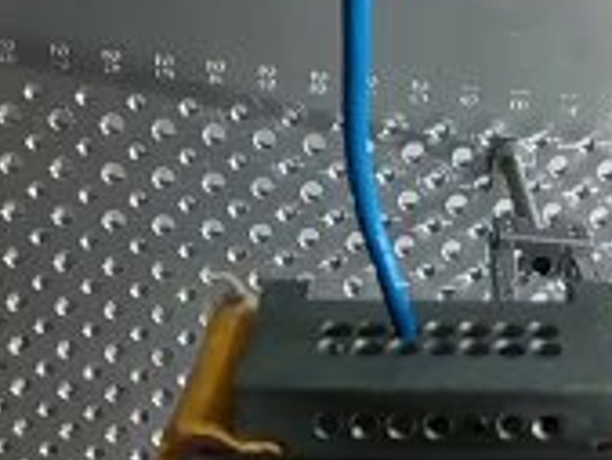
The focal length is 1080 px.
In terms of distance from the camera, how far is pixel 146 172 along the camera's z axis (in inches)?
17.74

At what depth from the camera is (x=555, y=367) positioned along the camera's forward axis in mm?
117

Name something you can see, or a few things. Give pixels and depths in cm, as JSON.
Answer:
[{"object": "connector", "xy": [429, 364], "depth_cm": 11.9}]

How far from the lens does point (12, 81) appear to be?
17.46 inches

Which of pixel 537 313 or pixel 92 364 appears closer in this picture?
pixel 537 313

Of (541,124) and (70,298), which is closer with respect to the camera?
(541,124)

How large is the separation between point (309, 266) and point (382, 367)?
0.338m

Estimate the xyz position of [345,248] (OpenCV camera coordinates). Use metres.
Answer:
(0.017, 0.008, 0.453)

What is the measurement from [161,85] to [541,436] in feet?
1.123

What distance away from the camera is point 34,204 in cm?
45.9

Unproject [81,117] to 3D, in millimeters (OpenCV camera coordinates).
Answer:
(-88, -44, 445)

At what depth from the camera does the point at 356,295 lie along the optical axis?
462mm

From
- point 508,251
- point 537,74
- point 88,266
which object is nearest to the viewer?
point 508,251

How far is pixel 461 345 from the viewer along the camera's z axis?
4.78 inches

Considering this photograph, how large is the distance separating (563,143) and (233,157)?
0.134 meters

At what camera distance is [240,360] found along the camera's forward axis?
123mm

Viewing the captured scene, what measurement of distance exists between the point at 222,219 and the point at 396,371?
0.340 m

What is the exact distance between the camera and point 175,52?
434 mm
